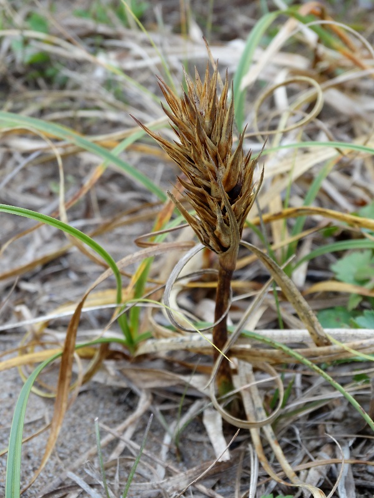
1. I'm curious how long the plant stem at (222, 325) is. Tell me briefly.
Roughly 4.0 cm at its longest.
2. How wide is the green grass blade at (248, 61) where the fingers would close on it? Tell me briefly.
It's about 0.5 cm across.
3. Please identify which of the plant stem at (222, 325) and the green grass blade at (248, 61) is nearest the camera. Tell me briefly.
The plant stem, I think.
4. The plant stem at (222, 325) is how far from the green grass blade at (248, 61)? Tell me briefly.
It's about 12.2 cm.
